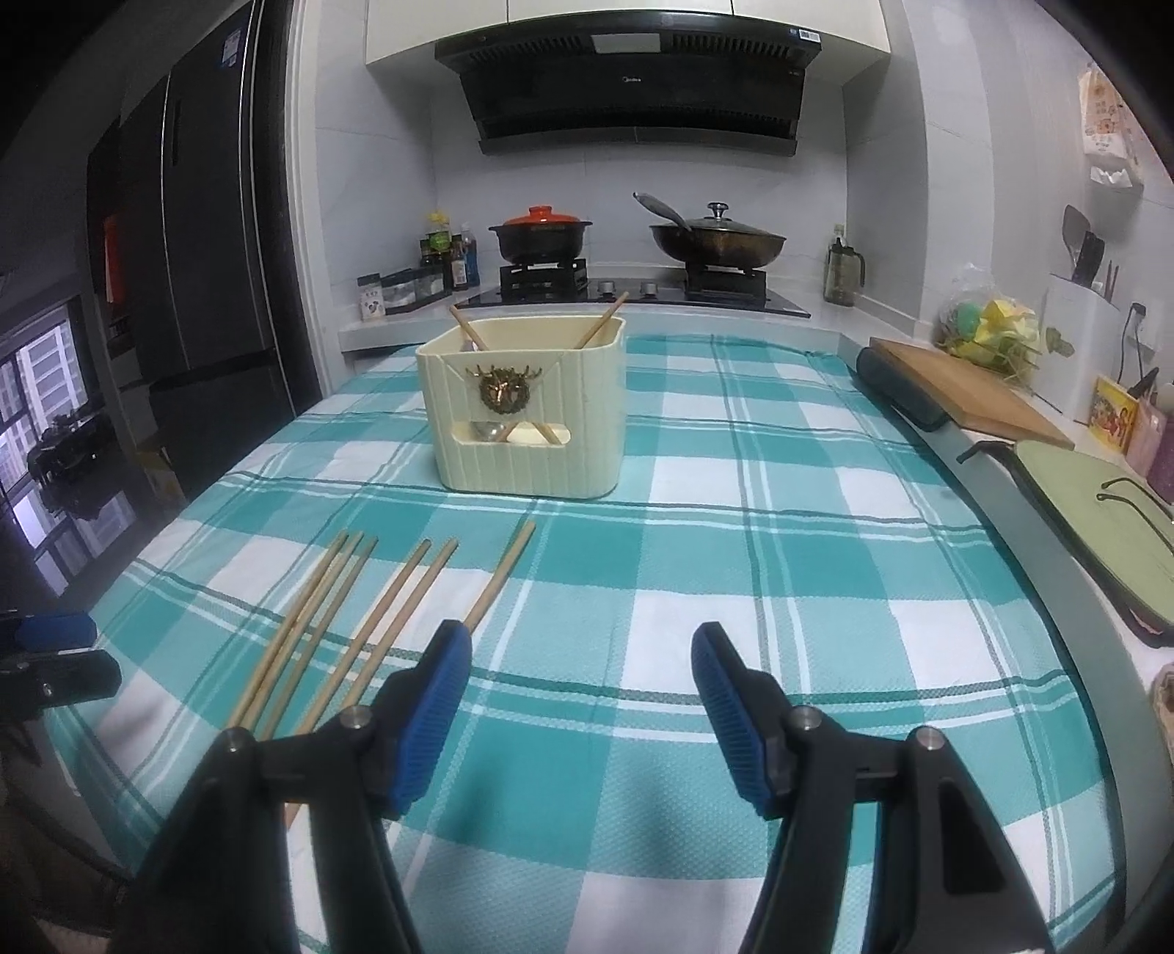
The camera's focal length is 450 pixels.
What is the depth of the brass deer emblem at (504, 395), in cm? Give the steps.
Real size ≈ 3.4 cm
Endpoints: (504, 368), (504, 414)
Size in the image = 414 − 368 = 46 px
Depth = focal length × real size / size in the image = 450 × 3.4 / 46 = 33.3 cm
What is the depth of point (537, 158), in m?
1.026
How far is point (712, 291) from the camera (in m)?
0.891
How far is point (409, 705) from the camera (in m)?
0.077
